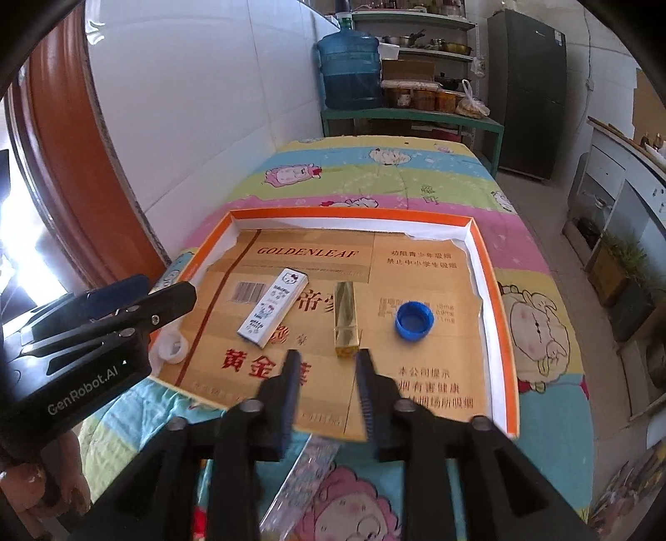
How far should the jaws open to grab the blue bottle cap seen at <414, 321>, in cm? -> 3.1 cm
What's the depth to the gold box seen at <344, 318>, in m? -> 0.195 m
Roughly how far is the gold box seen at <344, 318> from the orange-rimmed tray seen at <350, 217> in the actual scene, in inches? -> 5.4 in
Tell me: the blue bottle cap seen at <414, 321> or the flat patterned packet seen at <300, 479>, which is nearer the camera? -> the flat patterned packet
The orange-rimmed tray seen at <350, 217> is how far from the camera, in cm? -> 28.2 cm
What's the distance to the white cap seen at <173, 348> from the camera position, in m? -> 0.205 m
